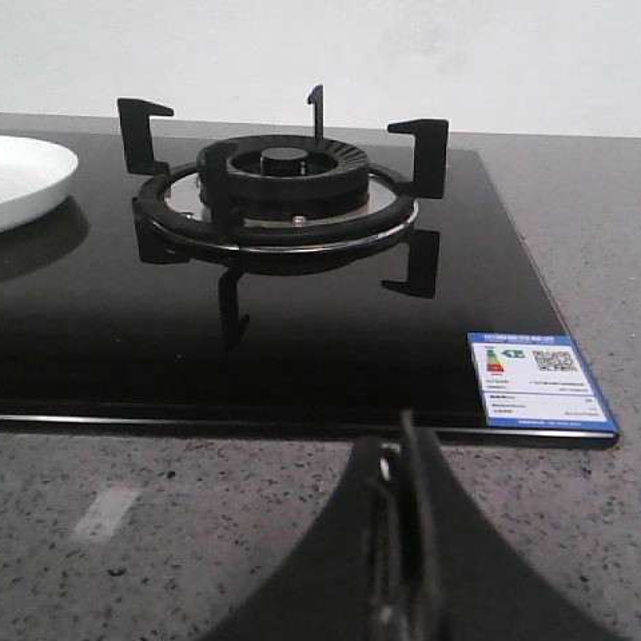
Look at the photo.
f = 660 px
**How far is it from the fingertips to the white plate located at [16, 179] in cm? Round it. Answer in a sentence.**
The white plate located at [16, 179] is 43 cm away.

